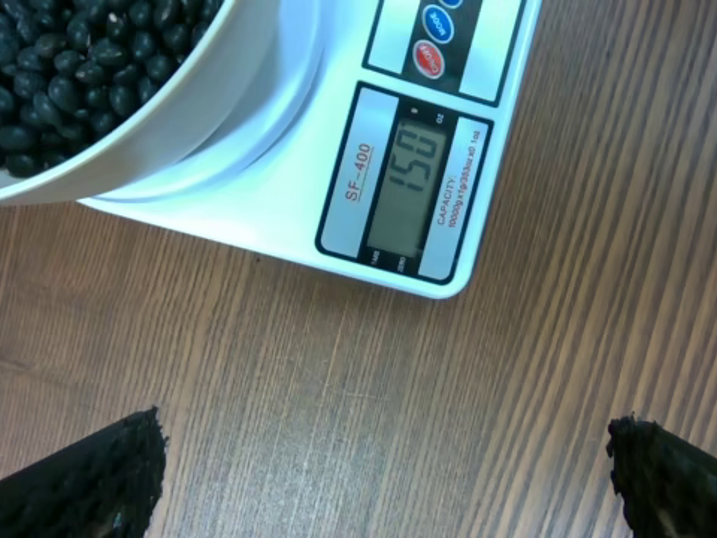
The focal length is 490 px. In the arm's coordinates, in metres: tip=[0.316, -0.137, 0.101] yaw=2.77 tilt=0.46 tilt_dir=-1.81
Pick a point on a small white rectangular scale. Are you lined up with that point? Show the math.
Small white rectangular scale: pixel (360, 201)
Where the gripper would land: (414, 350)
Gap right in the picture ~ -0.021 m
Gap up in the picture ~ 0.060 m
Picture right, in the arm's axes = (cos(yaw), sin(yaw)) = (cos(2.77), sin(2.77)) = (-0.932, 0.363)
Picture up, in the arm's axes = (-sin(yaw), cos(yaw)) = (-0.363, -0.932)
Move = gap right * picture right + gap up * picture up = -0.021 * (-0.932, 0.363) + 0.060 * (-0.363, -0.932) = (-0.002, -0.064) m
New position = tip + move = (0.316, -0.137) + (-0.002, -0.064) = (0.314, -0.201) m
Length of the move = sqrt((-0.002)**2 + (-0.064)**2) = 0.064 m
Lined up (within 0.02 m)? 0.064 >= 0.02, so no
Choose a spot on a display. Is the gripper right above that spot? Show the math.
Display: pixel (417, 151)
Where the gripper would land: (414, 350)
Gap right in the picture ~ 0.000 m
Gap up in the picture ~ 0.079 m
Picture right, in the arm's axes = (cos(yaw), sin(yaw)) = (cos(2.77), sin(2.77)) = (-0.932, 0.363)
Picture up, in the arm's axes = (-sin(yaw), cos(yaw)) = (-0.363, -0.932)
Move = gap right * picture right + gap up * picture up = 0.000 * (-0.932, 0.363) + 0.079 * (-0.363, -0.932) = (-0.029, -0.074) m
New position = tip + move = (0.316, -0.137) + (-0.029, -0.074) = (0.287, -0.211) m
Length of the move = sqrt((-0.029)**2 + (-0.074)**2) = 0.079 m
Lined up (within 0.02 m)? 0.079 >= 0.02, so no
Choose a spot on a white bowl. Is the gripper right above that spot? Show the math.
White bowl: pixel (171, 126)
Where the gripper would land: (414, 350)
Gap right in the picture ~ -0.056 m
Gap up in the picture ~ 0.067 m
Picture right, in the arm's axes = (cos(yaw), sin(yaw)) = (cos(2.77), sin(2.77)) = (-0.932, 0.363)
Picture up, in the arm's axes = (-sin(yaw), cos(yaw)) = (-0.363, -0.932)
Move = gap right * picture right + gap up * picture up = -0.056 * (-0.932, 0.363) + 0.067 * (-0.363, -0.932) = (0.028, -0.083) m
New position = tip + move = (0.316, -0.137) + (0.028, -0.083) = (0.344, -0.220) m
Length of the move = sqrt(0.028**2 + (-0.083)**2) = 0.088 m
Lined up (within 0.02 m)? 0.088 >= 0.02, so no
